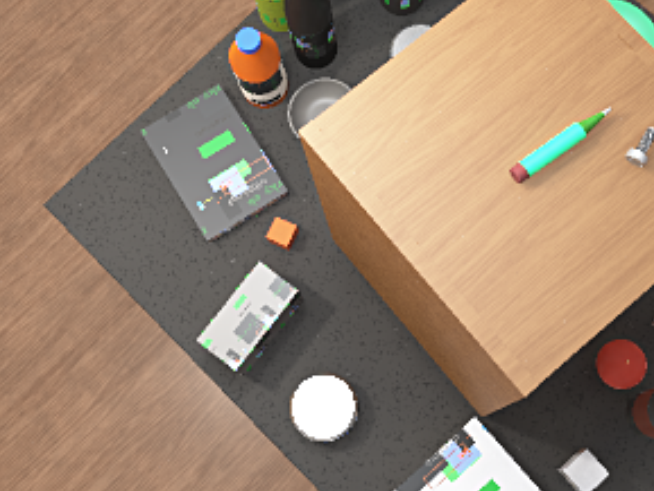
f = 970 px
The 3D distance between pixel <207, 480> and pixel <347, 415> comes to 3 feet.
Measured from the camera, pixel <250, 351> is 4 feet away.
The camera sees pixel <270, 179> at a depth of 4 feet.
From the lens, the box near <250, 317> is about 4 feet away.
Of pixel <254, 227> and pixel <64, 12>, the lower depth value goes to pixel <254, 227>.
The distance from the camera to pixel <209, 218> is 4 feet.
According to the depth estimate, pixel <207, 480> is 7 feet from the camera.
